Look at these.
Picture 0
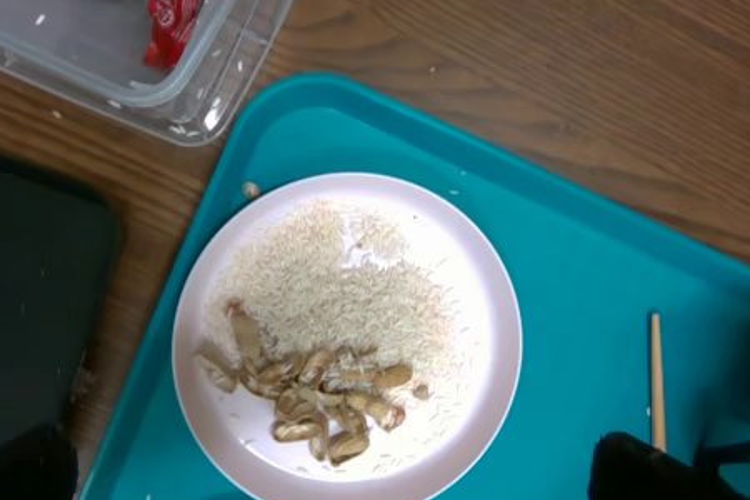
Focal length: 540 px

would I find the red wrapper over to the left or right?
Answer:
Left
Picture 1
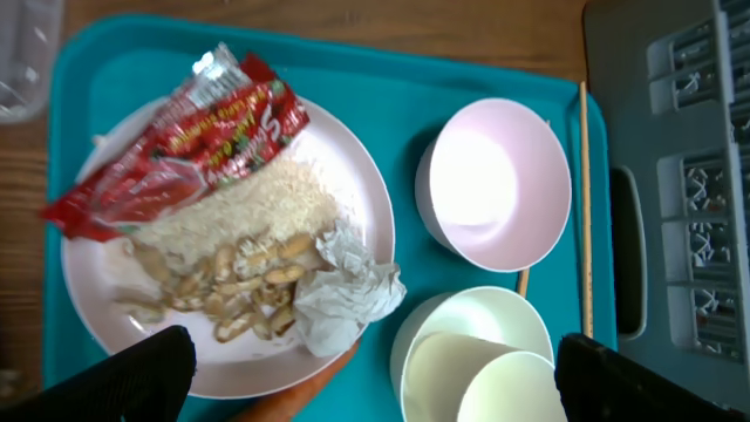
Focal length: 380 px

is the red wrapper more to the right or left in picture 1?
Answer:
Left
